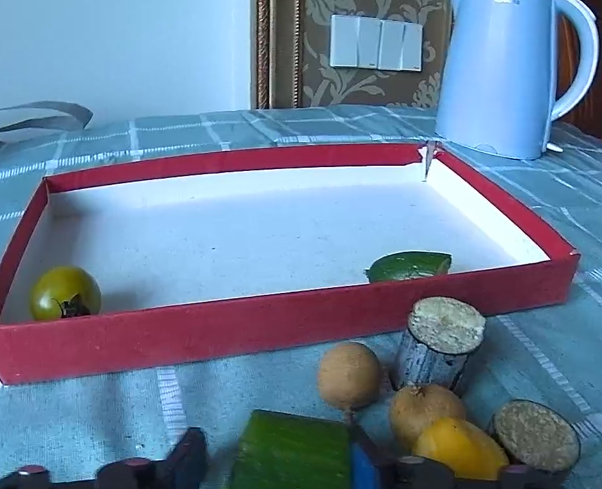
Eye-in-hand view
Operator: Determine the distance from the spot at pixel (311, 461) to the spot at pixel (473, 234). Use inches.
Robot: 9.5 in
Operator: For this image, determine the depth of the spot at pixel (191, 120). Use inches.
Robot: 23.5 in
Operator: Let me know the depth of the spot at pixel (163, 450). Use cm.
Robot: 15.9 cm
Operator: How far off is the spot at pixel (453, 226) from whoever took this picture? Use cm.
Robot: 33.8 cm
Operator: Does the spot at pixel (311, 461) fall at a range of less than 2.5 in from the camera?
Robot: no
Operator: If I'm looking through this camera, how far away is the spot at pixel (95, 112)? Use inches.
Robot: 26.9 in
